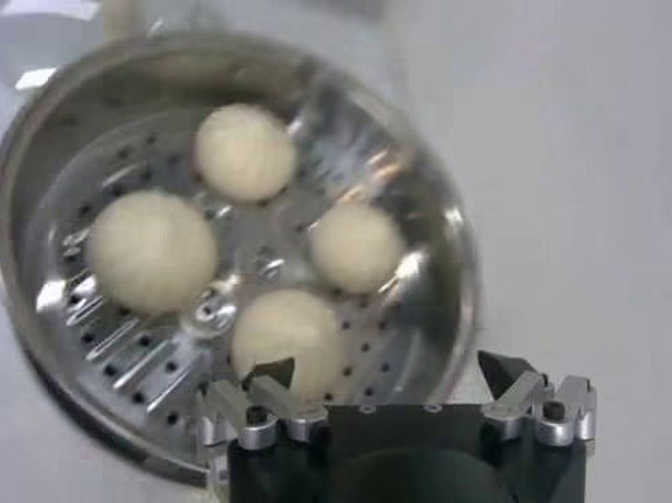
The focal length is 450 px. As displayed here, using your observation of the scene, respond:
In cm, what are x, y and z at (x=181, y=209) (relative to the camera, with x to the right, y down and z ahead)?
(-9.5, -2.6, 28.7)

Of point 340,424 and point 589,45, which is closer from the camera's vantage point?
point 340,424

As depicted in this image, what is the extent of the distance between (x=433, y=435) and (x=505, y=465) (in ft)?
0.082

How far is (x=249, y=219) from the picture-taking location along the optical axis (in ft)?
1.159

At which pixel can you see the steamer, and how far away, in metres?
[434, 233], 0.369 metres

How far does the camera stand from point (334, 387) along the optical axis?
1.071 feet

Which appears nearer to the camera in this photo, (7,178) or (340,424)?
(340,424)

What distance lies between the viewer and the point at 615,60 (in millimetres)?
447

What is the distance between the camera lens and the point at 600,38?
46.3 cm

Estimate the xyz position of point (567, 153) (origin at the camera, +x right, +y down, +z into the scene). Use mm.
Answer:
(260, -110, 488)

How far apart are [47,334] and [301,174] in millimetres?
214

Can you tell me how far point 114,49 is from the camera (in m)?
0.280

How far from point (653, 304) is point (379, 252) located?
0.271 meters

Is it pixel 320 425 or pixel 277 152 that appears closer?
pixel 320 425

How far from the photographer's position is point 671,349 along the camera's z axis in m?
0.378

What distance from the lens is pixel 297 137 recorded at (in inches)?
15.38

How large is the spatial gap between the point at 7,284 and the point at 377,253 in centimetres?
22.4

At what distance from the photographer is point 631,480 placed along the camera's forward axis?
1.287ft
